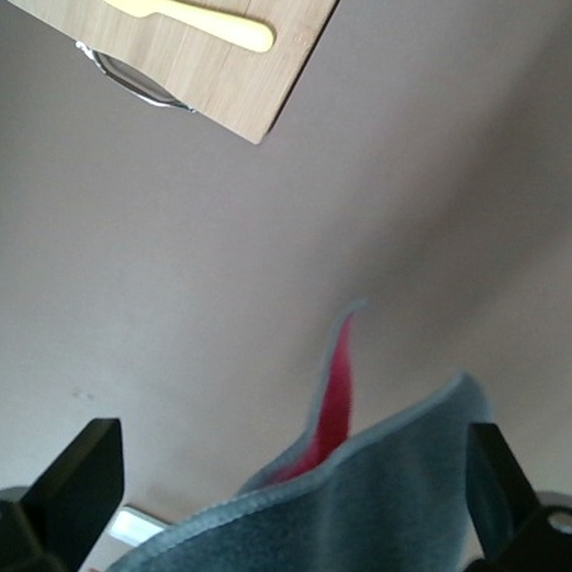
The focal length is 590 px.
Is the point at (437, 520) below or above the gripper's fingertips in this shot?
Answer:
below
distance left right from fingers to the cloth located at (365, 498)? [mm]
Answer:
right by 19
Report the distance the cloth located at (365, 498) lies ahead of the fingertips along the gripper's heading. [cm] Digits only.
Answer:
1.3
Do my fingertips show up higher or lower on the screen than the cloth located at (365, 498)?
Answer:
higher
